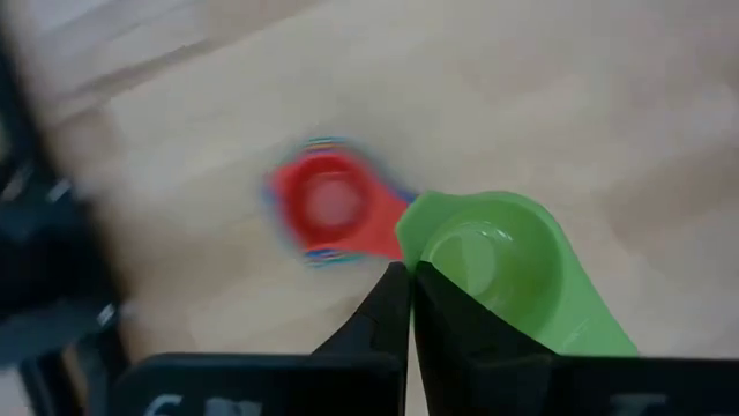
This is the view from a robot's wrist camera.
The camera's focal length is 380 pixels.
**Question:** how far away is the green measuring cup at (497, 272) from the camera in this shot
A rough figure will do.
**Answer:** ~129 mm.

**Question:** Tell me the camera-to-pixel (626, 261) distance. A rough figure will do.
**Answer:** ~294 mm.

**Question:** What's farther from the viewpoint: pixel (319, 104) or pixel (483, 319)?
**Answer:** Pixel (319, 104).

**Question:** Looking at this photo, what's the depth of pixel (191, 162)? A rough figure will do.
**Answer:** ~314 mm.

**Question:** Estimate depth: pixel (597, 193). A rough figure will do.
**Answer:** ~296 mm.

